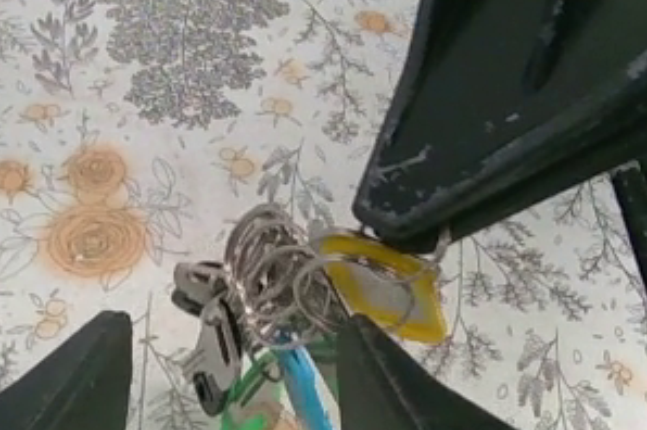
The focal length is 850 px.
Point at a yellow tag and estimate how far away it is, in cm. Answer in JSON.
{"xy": [387, 285], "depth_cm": 15.7}
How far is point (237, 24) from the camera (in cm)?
46.6
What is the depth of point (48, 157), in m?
0.39
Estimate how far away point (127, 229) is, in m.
0.36
